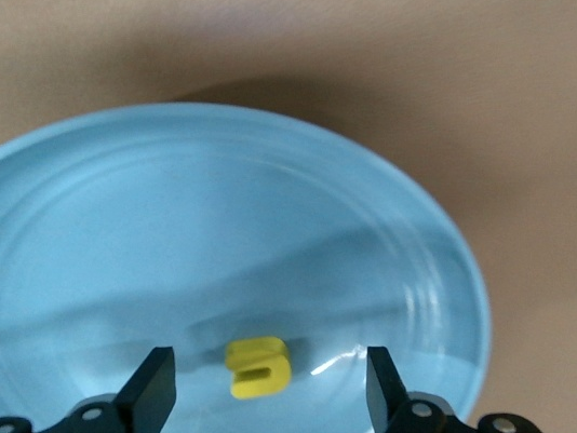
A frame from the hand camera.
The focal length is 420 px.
blue plate position in the image: (x=111, y=221)
depth reading for the surface at (x=192, y=9): 116 millimeters
